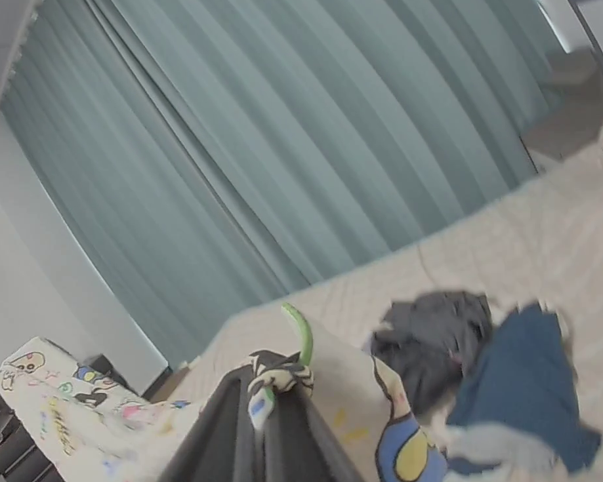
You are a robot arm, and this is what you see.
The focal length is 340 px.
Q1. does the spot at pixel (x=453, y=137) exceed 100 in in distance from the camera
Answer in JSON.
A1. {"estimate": false}

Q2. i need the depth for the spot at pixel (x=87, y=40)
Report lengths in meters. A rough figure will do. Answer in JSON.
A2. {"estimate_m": 1.60}

